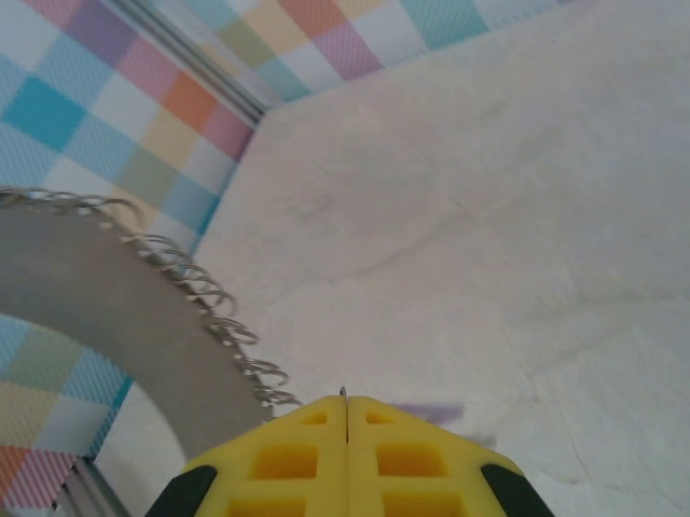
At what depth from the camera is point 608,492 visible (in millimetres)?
250

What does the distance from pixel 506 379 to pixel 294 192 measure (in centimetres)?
42.4

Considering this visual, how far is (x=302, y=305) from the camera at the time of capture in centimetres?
51.2

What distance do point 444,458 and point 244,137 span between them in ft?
3.013

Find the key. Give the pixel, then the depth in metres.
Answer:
(430, 411), 0.345 metres

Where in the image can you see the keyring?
(206, 292)

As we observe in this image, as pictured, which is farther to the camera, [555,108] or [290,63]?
[290,63]

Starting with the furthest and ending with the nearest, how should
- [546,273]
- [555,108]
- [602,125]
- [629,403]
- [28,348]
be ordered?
[28,348] > [555,108] > [602,125] > [546,273] > [629,403]

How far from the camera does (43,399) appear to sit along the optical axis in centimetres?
67.0

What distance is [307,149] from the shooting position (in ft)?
2.225

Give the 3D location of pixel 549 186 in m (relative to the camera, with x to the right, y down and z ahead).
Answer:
(0.183, -0.064, 0.369)

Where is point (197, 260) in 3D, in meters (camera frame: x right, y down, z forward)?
(-0.252, 0.000, 0.751)

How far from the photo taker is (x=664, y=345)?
26.5cm

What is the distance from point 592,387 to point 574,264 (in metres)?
0.094

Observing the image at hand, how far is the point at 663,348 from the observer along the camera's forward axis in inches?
10.44

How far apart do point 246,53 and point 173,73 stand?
5.92 inches

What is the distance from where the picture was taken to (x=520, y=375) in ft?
1.030

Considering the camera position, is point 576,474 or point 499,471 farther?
point 576,474

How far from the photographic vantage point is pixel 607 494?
250 millimetres
